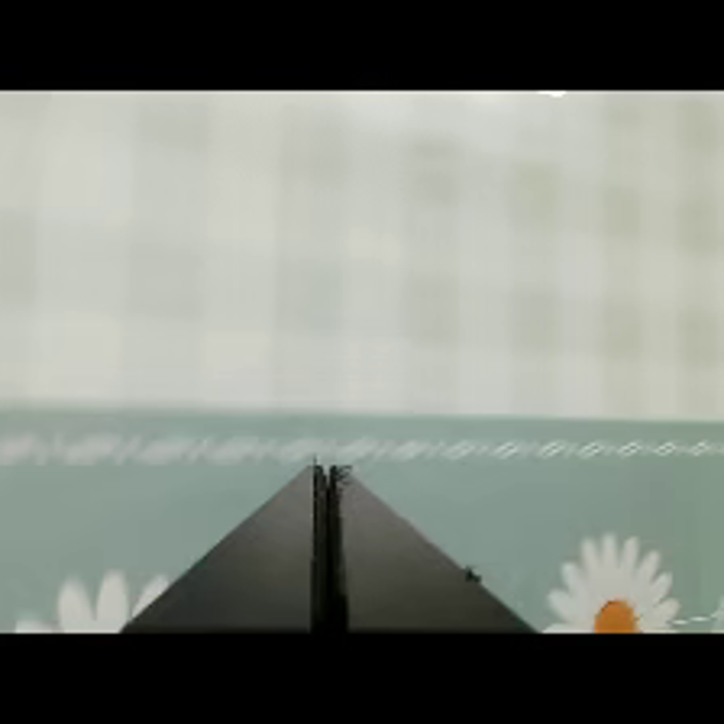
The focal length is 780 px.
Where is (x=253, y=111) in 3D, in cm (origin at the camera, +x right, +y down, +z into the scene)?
(-4.3, -13.4, 39.5)

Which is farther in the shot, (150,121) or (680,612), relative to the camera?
(680,612)

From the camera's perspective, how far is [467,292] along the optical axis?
45.2 cm

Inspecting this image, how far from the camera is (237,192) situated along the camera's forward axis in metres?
0.388

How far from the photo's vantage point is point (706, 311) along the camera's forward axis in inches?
21.70

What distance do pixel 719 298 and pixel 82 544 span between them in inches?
18.21

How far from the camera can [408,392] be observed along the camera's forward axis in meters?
0.427

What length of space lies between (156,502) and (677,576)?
0.355m

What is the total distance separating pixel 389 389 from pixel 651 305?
21.9 centimetres

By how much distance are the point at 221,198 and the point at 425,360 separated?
0.142m

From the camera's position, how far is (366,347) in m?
0.417

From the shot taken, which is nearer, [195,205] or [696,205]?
[195,205]

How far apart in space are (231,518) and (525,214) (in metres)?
0.259

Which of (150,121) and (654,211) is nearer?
(150,121)

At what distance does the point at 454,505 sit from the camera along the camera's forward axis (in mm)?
436

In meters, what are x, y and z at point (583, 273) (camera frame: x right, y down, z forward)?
(0.158, -0.065, 0.498)

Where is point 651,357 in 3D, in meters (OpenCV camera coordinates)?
(0.211, -0.012, 0.521)

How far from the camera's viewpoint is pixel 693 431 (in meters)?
0.534

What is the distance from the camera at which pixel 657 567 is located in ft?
1.668

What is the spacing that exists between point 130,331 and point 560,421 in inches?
10.50

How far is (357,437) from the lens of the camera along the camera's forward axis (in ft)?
1.344
